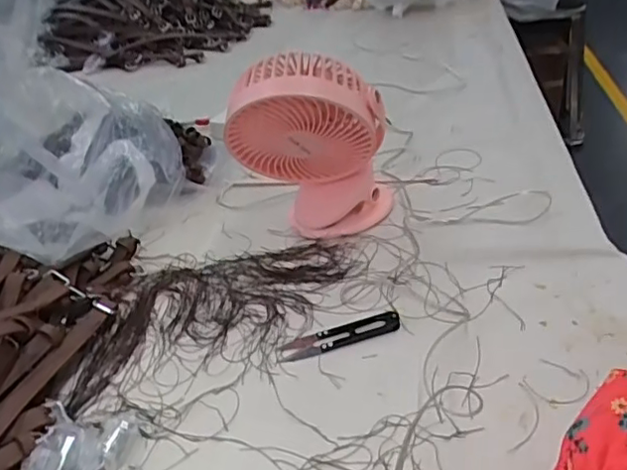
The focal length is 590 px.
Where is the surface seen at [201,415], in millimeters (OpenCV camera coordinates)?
(-82, 133, 430)

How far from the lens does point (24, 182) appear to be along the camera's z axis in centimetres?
61.3

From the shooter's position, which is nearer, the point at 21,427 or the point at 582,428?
the point at 582,428

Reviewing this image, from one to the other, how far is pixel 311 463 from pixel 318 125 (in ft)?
0.88

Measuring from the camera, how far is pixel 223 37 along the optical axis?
3.886 feet

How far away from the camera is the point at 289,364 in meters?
0.46

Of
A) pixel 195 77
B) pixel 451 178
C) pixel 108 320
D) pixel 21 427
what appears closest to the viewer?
pixel 21 427

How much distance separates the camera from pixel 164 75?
43.49 inches

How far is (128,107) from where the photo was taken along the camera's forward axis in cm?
66.6

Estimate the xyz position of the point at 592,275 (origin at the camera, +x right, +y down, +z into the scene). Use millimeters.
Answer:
(239, 34, 501)

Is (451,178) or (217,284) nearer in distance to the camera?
(217,284)

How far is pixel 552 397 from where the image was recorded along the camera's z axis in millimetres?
406

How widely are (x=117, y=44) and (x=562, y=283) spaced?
1000 millimetres

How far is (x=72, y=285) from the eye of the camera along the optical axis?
1.766ft

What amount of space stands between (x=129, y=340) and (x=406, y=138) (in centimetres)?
44.1

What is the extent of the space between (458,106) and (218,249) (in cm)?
44.0

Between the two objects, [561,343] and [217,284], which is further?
[217,284]

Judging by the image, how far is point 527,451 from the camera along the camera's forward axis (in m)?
0.37

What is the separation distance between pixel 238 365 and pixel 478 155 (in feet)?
1.25

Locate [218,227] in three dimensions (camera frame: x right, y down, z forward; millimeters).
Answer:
(-101, -8, 625)

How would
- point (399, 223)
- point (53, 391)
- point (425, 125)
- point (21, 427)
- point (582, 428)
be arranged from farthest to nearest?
point (425, 125) > point (399, 223) > point (53, 391) > point (21, 427) > point (582, 428)

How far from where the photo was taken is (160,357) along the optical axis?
0.49 metres

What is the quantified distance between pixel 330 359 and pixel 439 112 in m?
0.50
